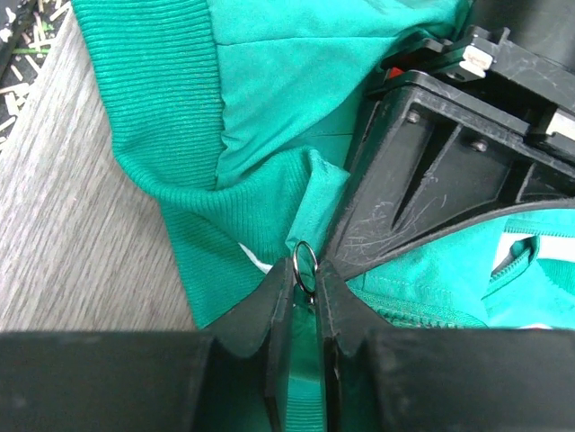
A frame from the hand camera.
The spot at pixel (556, 75) sits 12.0cm from the camera.
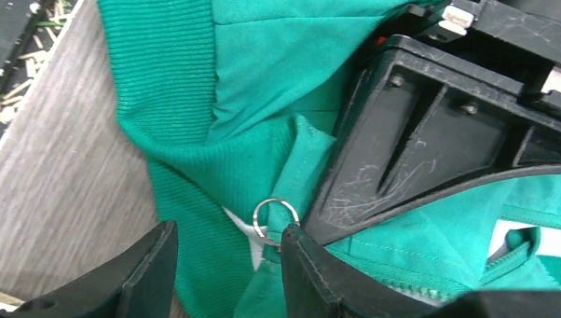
The spot at pixel (114, 169) sits 16.7cm from the camera.
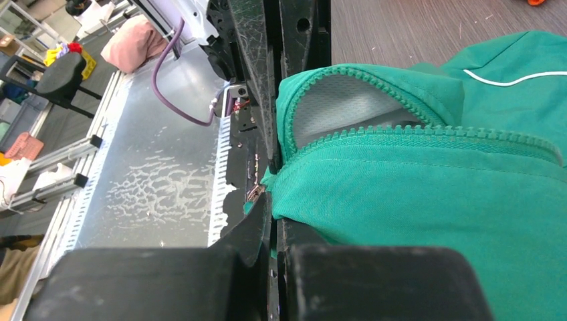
The spot at pixel (336, 21) sits 57.6cm from the camera.
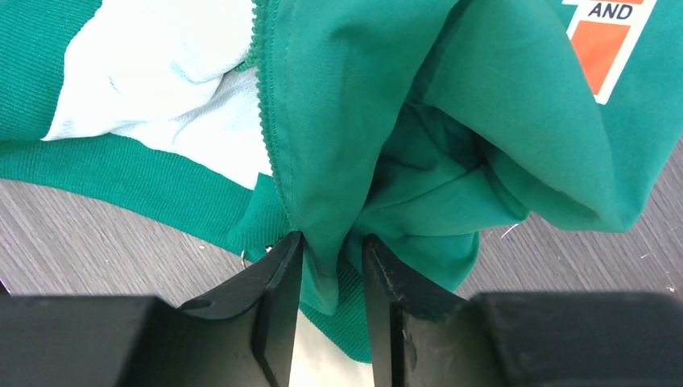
The spot at pixel (504, 234) sits 20.3cm from the camera.
